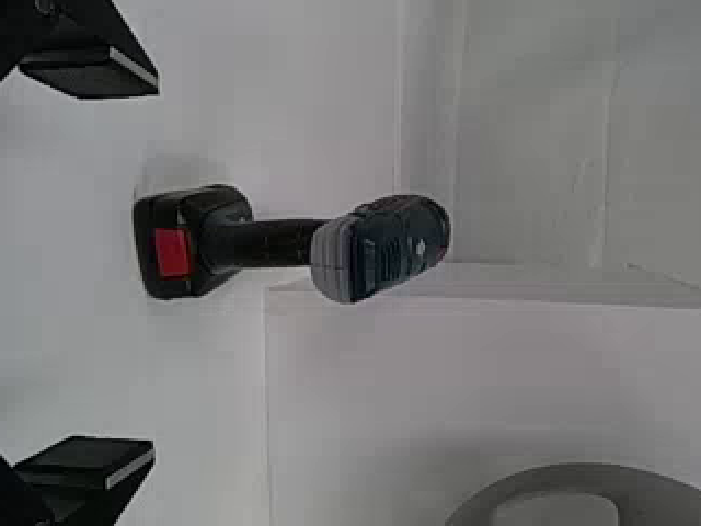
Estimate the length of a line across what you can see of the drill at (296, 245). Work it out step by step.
Actual span ~ 18.6 cm
Opposite edges: (136, 241), (447, 249)
Apparent span = sqrt((447 - 136)**2 + (249 - 241)**2) = 311 px
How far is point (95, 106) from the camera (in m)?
0.250
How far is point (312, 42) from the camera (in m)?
0.531
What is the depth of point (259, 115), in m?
0.421
